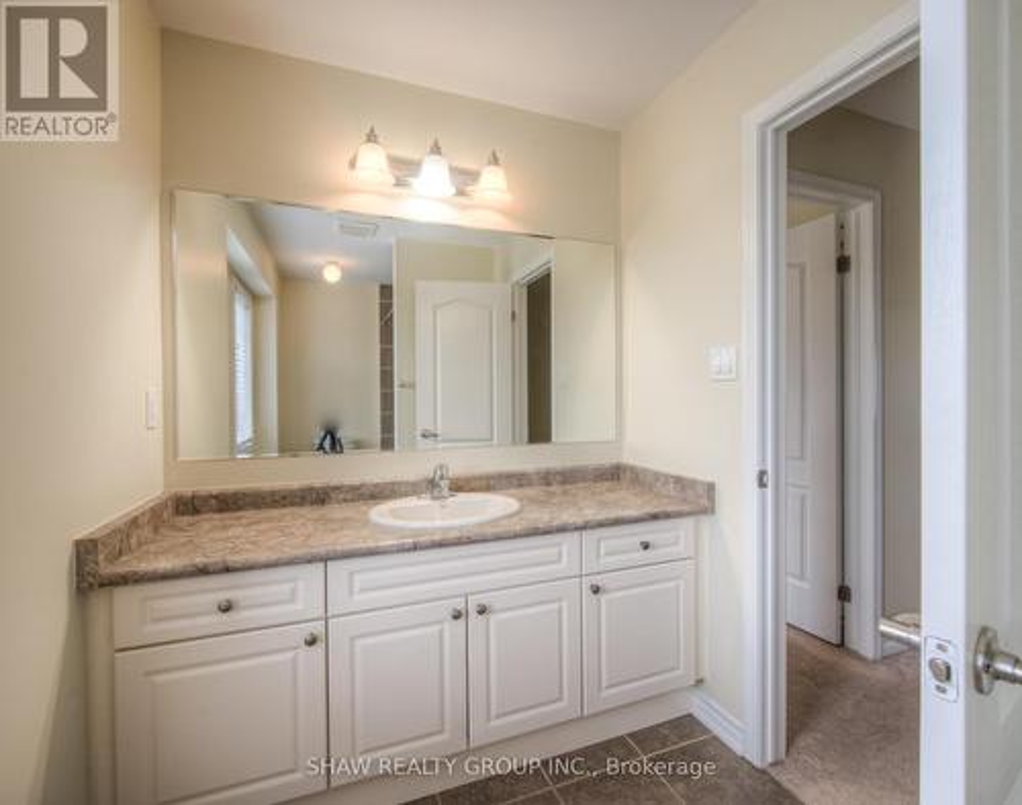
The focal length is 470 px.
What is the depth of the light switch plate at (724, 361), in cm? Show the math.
Opposite edges: (722, 345), (722, 380)
Real size ≈ 12.2 cm
Size in pixels = 380 − 345 = 35 px
Distance = focal length × real size ÷ size in pixels = 470 × 12.2 ÷ 35 = 163.8 cm
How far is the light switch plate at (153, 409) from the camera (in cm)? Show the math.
Opposite edges: (152, 387), (152, 430)
Real size ≈ 13.3 cm
Size in pixels = 430 − 387 = 43 px
Distance = focal length × real size ÷ size in pixels = 470 × 13.3 ÷ 43 = 145.4 cm
